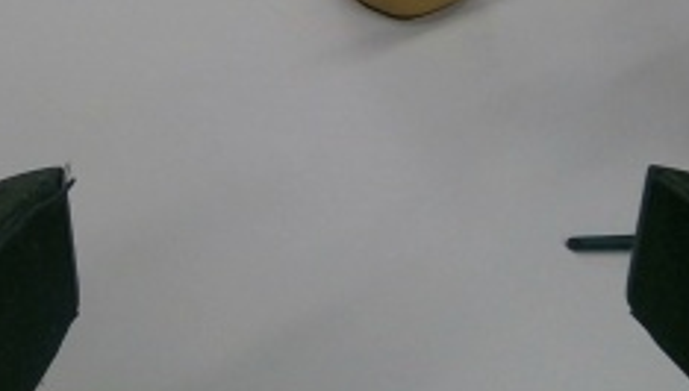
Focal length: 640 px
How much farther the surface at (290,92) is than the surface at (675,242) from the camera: 0.214 meters.
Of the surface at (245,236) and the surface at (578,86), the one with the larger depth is the surface at (578,86).
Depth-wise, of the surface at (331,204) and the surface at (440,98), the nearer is the surface at (331,204).
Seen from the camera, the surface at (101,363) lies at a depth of 0.202 meters.
